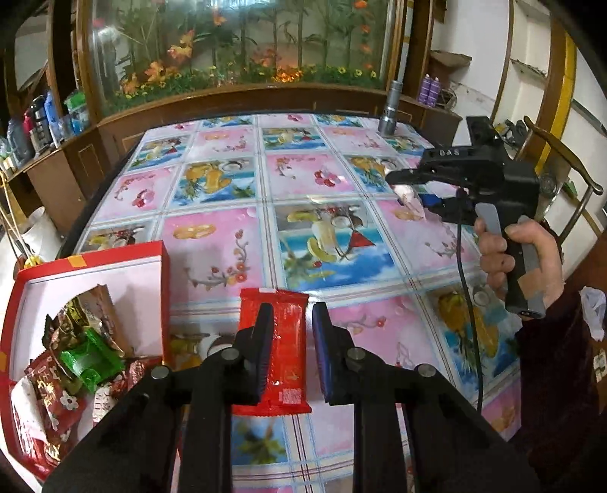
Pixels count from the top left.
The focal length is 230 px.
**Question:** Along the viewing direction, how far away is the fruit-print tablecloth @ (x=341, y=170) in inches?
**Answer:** 14.6 inches

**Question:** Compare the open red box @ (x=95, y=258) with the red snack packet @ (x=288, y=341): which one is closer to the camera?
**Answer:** the red snack packet

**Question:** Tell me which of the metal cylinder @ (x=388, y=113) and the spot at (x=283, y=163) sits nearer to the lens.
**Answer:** the spot at (x=283, y=163)

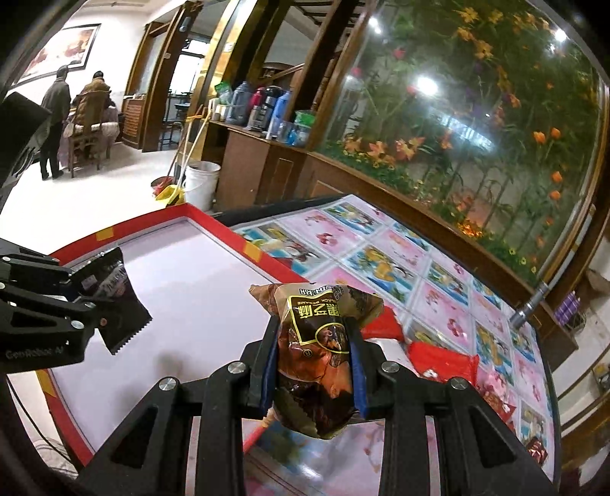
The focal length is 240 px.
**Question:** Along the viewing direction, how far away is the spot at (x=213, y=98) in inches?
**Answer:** 58.0 inches

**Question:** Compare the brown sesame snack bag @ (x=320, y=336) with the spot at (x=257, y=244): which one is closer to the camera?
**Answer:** the brown sesame snack bag @ (x=320, y=336)

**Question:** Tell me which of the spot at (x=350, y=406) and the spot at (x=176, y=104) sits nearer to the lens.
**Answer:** the spot at (x=350, y=406)

